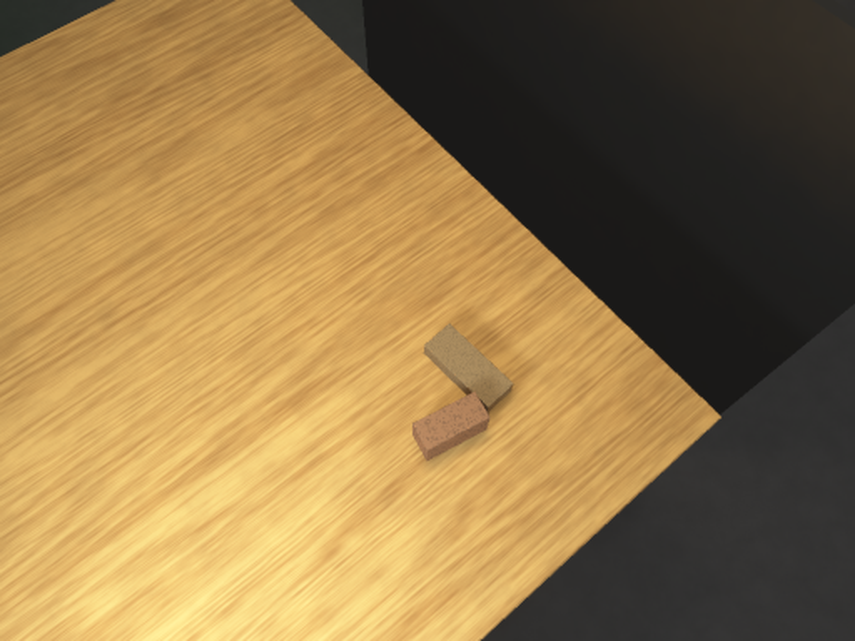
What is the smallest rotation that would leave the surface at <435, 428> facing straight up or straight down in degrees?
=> 0
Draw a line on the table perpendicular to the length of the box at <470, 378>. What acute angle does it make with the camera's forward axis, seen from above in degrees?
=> 46
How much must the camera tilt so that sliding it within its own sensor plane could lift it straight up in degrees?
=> 64
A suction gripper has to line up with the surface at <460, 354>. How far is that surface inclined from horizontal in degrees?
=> 0
